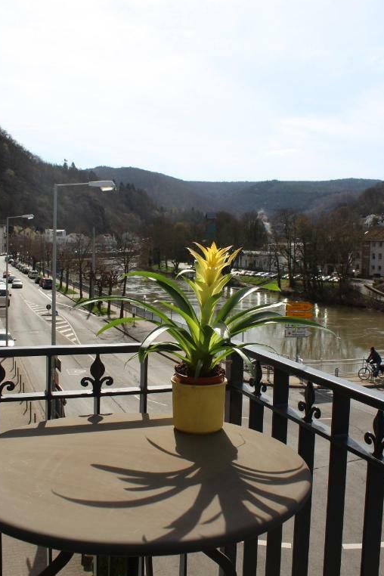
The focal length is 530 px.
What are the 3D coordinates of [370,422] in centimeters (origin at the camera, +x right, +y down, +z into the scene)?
(512, 386, 1540)

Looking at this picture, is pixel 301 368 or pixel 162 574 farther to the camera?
pixel 162 574

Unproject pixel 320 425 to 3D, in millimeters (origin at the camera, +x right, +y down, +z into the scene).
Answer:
(521, 561, 2175)

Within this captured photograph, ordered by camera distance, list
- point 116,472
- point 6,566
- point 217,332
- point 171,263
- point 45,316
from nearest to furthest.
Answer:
1. point 116,472
2. point 217,332
3. point 6,566
4. point 171,263
5. point 45,316

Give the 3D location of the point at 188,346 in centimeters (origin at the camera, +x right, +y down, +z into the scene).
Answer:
(-2, 26, 233)

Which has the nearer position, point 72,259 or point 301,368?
point 301,368

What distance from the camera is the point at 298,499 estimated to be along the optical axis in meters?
1.67

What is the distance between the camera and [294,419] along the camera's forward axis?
2.34 m

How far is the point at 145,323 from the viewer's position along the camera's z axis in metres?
36.3

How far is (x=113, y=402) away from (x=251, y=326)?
1610 centimetres

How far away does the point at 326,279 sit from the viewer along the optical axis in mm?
56279

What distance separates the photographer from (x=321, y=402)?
2053 cm

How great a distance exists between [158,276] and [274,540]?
1269 millimetres

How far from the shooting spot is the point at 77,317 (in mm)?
40633

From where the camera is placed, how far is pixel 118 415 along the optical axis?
255 centimetres

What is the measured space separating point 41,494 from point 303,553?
1211 millimetres

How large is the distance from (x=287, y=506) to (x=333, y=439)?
1.69 feet

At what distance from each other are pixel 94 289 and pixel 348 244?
91.7ft

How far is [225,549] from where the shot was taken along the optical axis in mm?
2455

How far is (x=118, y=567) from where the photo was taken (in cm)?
485

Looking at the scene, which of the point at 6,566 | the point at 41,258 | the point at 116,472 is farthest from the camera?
the point at 41,258

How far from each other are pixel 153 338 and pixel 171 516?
2.47 ft

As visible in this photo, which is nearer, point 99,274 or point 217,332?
point 217,332
